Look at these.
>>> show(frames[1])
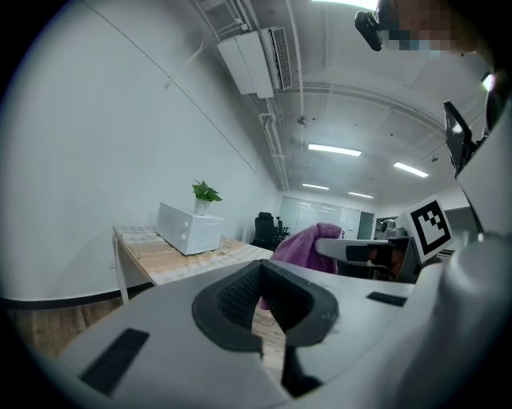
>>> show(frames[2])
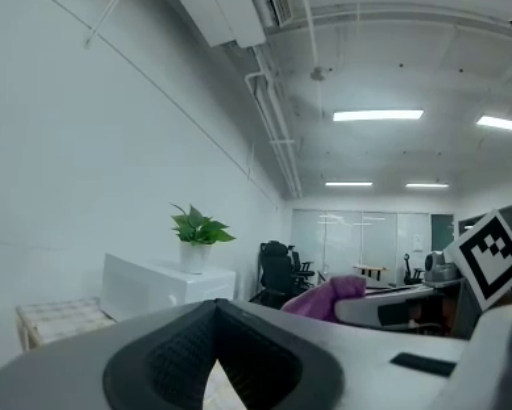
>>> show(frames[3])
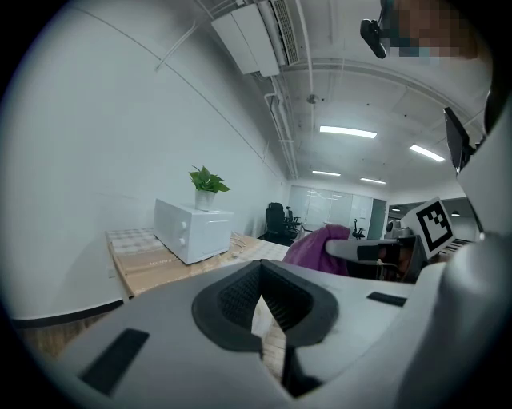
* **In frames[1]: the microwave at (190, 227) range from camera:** 63 centimeters
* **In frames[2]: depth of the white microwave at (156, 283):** 52 centimeters
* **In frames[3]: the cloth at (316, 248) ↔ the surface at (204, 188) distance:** 53 centimeters
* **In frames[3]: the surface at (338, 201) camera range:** 508 centimeters
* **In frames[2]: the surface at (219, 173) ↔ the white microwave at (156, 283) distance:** 178 centimeters
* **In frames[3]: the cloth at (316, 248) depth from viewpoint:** 17 centimeters
